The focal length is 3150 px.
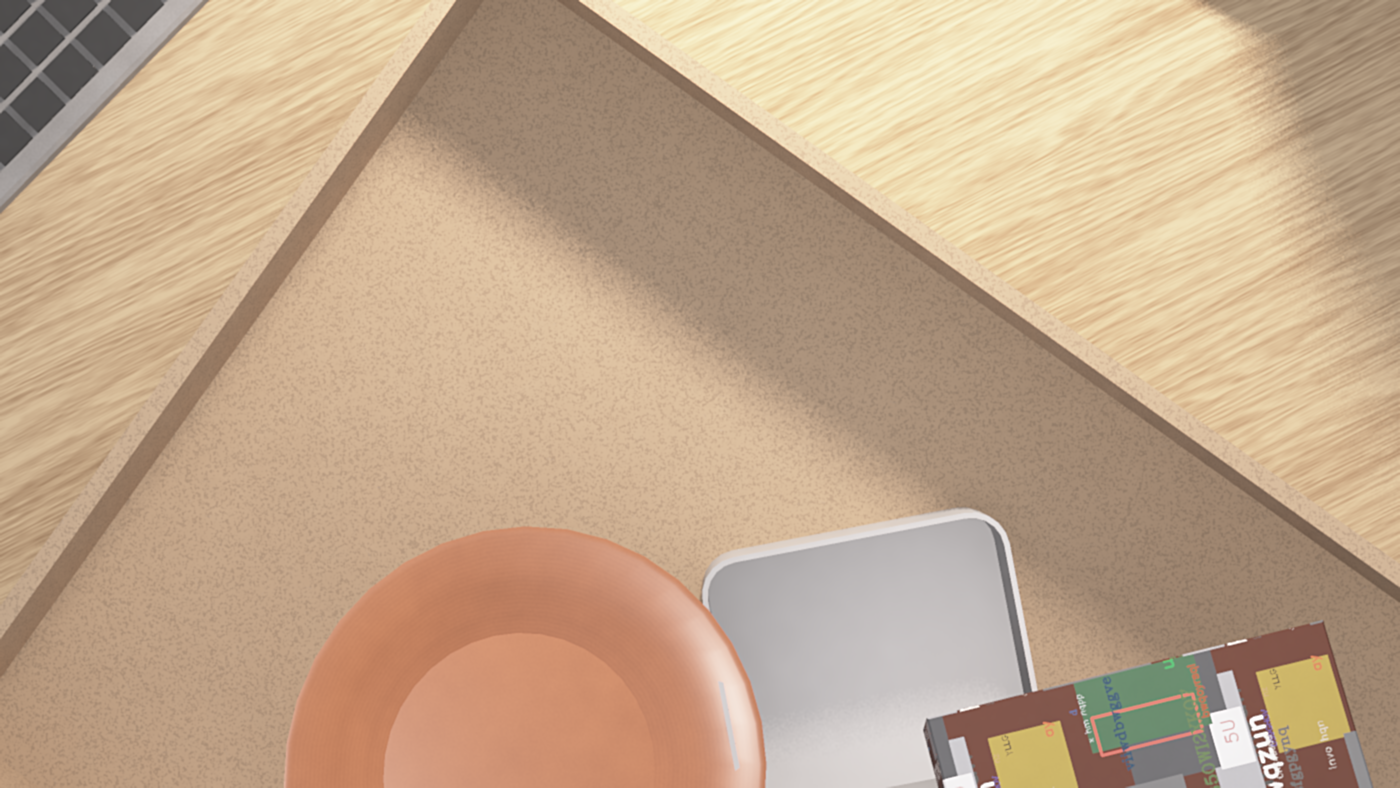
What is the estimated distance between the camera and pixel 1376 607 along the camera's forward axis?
128.8 cm

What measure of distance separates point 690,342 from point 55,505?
269mm

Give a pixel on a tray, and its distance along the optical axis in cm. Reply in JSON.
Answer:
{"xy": [870, 642], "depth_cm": 128.5}

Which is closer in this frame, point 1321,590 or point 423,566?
point 423,566

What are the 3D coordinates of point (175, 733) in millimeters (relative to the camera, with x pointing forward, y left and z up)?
(1288, 215, -139)

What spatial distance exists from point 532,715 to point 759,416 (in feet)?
0.52

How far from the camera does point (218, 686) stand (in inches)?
50.70

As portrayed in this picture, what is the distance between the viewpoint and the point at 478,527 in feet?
4.22

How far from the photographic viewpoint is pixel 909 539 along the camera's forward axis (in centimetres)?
128.4

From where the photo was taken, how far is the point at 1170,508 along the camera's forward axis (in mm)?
1287

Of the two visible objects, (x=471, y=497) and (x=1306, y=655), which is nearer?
(x=1306, y=655)

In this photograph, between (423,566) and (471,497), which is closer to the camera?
(423,566)

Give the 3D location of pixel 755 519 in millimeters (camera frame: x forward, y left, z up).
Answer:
(1287, -23, -51)

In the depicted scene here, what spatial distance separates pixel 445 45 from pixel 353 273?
0.10 m

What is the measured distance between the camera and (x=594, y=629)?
123.6cm

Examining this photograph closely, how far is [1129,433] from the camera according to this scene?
1287 millimetres

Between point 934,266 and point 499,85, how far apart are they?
19.2 cm

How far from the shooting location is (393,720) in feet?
3.98
